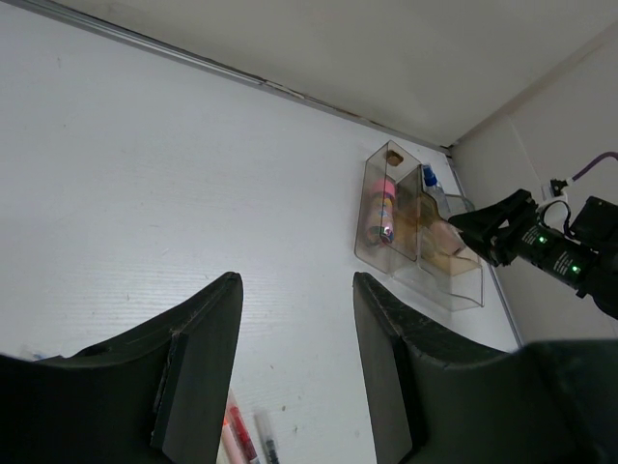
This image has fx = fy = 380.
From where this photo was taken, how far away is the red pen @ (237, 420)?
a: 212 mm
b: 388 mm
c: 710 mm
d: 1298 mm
b
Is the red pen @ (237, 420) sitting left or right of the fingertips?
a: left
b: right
a
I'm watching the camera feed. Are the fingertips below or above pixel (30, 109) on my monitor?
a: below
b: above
a
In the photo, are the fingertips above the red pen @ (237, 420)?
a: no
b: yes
b
